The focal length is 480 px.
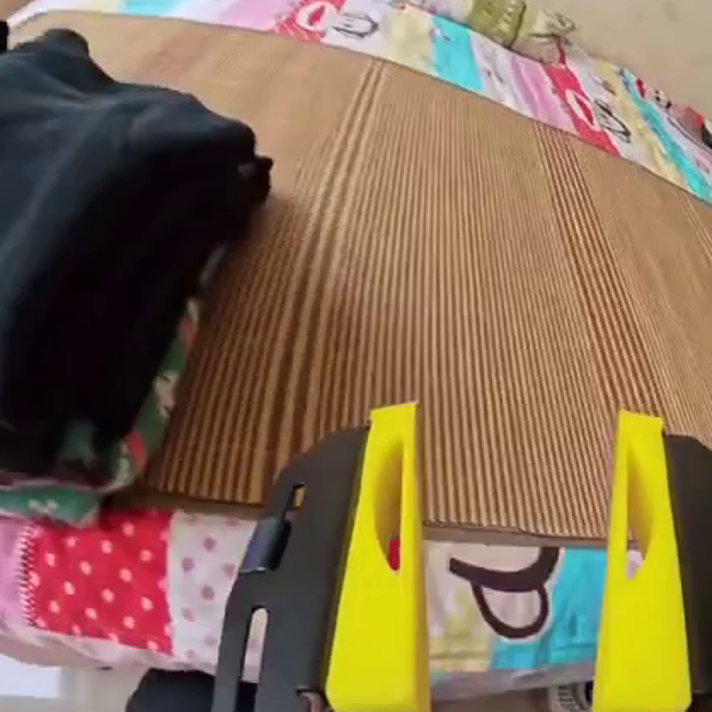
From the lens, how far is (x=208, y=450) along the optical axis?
0.423 meters

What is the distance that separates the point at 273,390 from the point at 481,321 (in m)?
0.269

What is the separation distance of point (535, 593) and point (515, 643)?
51mm

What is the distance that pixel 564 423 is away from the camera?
51.2 cm

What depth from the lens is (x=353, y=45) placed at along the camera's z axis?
1018mm

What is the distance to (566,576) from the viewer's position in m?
0.401

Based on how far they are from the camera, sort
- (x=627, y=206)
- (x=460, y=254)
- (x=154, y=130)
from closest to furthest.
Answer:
(x=154, y=130)
(x=460, y=254)
(x=627, y=206)

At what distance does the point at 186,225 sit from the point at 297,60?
735mm

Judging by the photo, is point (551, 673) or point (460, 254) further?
point (460, 254)

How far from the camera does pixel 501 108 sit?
1.005 meters

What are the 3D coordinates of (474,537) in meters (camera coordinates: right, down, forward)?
(0.105, 0.169, 0.417)

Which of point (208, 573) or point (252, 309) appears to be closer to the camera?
point (208, 573)

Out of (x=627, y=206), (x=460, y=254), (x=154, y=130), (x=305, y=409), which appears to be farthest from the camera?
(x=627, y=206)

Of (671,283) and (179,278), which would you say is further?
(671,283)

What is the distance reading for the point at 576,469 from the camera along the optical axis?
0.477 m

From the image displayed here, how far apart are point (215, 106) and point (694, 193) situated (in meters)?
1.171

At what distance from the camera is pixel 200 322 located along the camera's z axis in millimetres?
503

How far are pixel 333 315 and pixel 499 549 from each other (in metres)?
0.301

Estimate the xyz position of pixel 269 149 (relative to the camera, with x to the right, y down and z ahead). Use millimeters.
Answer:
(-141, -303, 700)

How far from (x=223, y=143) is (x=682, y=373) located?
665 millimetres

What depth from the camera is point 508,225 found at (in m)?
0.720

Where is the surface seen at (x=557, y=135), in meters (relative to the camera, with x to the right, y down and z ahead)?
(0.437, -0.535, 1.008)

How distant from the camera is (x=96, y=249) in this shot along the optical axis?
286 mm
